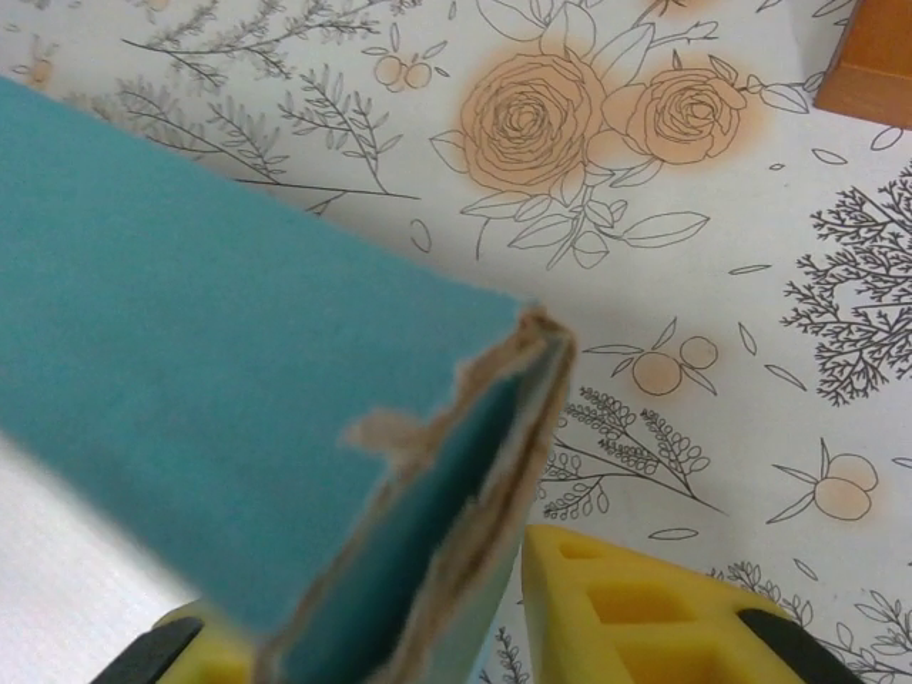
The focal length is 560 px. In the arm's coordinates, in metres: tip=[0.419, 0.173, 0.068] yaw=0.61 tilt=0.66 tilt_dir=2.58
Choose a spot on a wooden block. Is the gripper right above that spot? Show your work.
Wooden block: pixel (865, 86)
Where the gripper would land: (520, 513)
Offset right in the image ~ 0.082 m
Offset up in the image ~ 0.093 m
Image right, in the arm's axes = (cos(yaw), sin(yaw)) = (cos(0.61), sin(0.61)) = (0.820, 0.573)
Image up, in the arm's axes = (-sin(yaw), cos(yaw)) = (-0.573, 0.820)
Move = offset right * image right + offset up * image up = 0.082 * (0.820, 0.573) + 0.093 * (-0.573, 0.820) = (0.014, 0.123) m
Goal = tip + move = (0.419, 0.173) + (0.014, 0.123) = (0.433, 0.296) m
Length of the move = sqrt(0.014**2 + 0.123**2) = 0.124 m
Lined up (within 0.02 m)? 0.124 >= 0.02, so no
